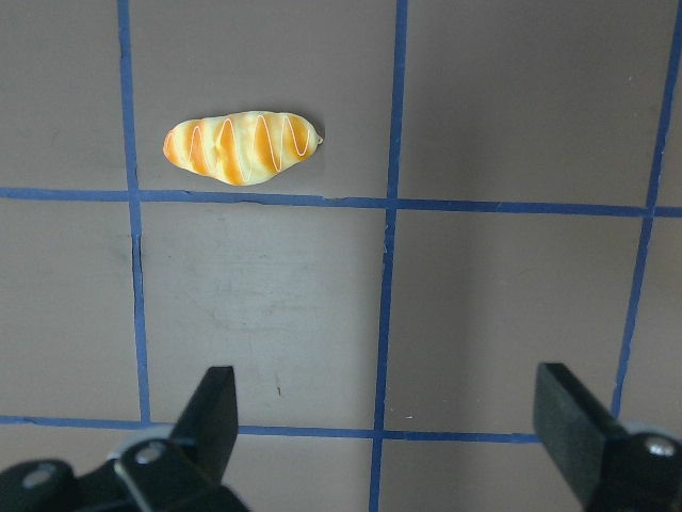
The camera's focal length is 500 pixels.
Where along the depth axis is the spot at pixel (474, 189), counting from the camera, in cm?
46.2 centimetres.
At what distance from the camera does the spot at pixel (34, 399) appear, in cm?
51.4 centimetres.
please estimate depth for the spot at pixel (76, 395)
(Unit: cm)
51.2 centimetres.
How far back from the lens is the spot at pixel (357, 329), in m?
0.493 metres.
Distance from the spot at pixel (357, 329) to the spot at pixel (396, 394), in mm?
81 millimetres.
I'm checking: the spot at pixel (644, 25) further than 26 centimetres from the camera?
Yes.
